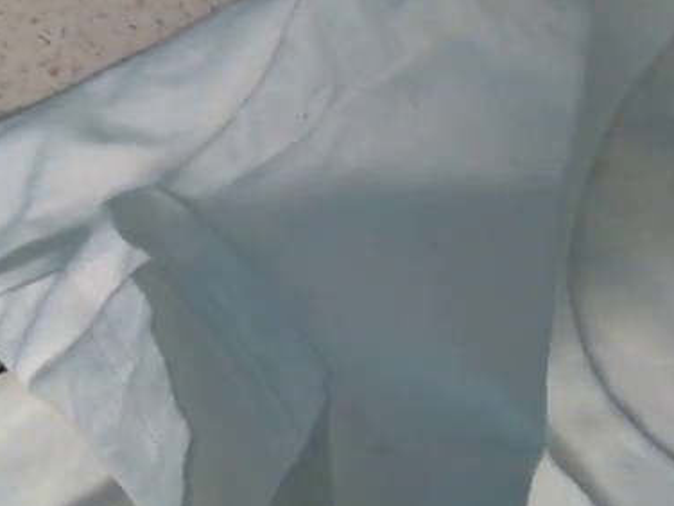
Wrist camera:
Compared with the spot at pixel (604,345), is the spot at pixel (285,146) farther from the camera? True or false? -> True
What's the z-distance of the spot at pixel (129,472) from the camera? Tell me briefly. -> Close to 18cm.
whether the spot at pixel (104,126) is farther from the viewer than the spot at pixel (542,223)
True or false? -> True
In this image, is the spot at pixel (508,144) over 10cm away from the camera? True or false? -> True
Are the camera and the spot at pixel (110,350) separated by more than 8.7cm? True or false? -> True
